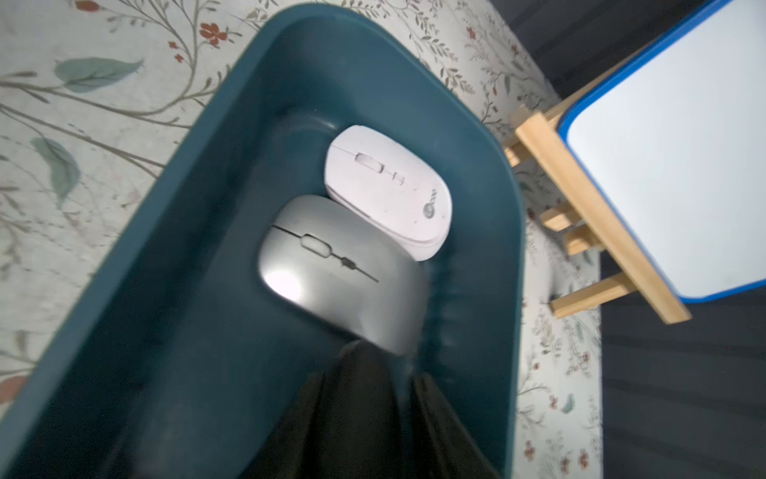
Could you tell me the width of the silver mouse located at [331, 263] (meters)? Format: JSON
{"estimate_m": 0.053}
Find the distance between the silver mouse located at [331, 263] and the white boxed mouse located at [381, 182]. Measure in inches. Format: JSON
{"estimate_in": 2.1}
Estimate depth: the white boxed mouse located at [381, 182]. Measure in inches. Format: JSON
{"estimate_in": 6.1}
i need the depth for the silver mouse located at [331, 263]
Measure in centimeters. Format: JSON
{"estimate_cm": 13.4}
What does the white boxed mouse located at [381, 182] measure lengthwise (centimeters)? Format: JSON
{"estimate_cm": 8.6}
